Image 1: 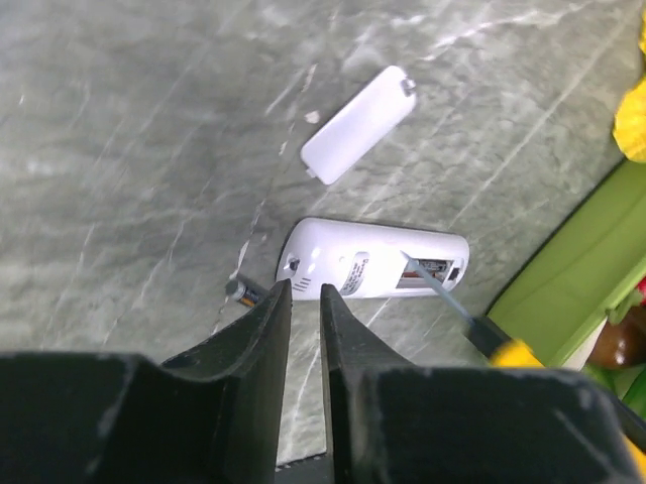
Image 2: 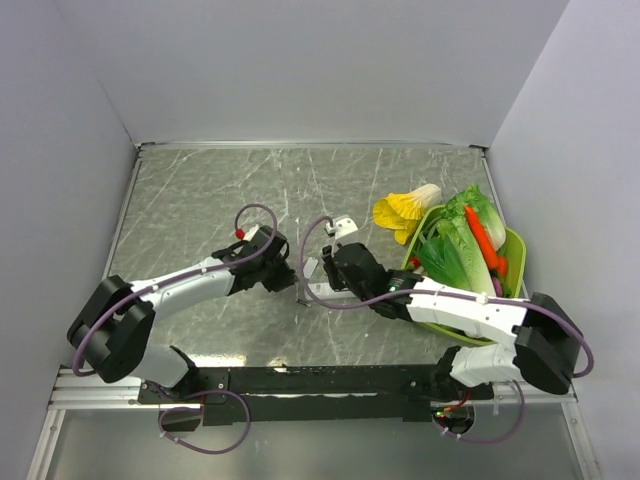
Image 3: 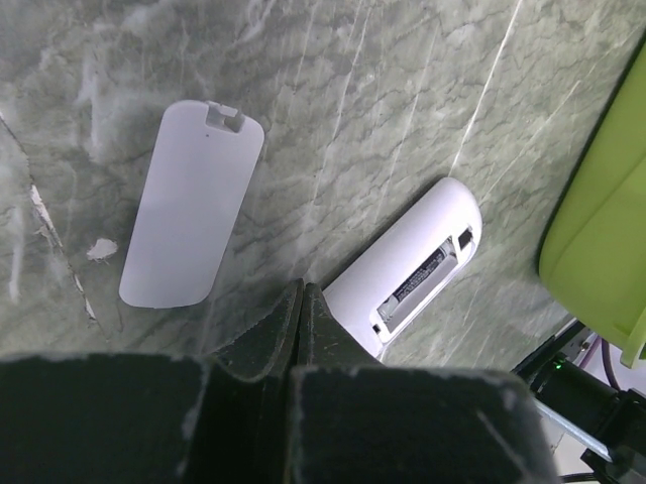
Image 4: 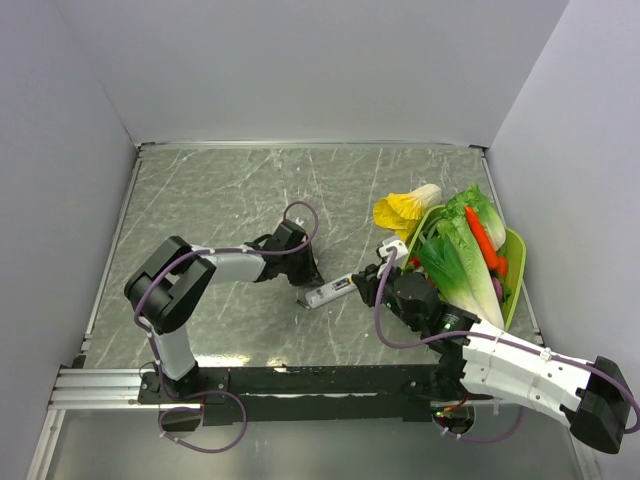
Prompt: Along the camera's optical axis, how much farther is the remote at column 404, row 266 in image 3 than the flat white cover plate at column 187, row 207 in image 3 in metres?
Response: Approx. 0.05 m

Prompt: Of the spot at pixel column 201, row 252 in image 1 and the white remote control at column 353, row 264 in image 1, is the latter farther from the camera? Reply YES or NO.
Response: YES

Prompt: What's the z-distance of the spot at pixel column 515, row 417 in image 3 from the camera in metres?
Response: Approx. 0.03 m

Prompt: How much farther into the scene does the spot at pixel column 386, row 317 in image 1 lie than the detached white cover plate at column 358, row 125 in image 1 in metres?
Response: Approx. 0.10 m

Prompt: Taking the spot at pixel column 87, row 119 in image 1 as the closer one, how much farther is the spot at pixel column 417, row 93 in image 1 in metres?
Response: Approx. 0.07 m

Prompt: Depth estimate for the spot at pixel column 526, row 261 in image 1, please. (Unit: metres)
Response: Approx. 0.36 m

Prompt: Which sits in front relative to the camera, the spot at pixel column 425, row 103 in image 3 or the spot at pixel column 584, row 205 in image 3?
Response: The spot at pixel column 425, row 103 in image 3

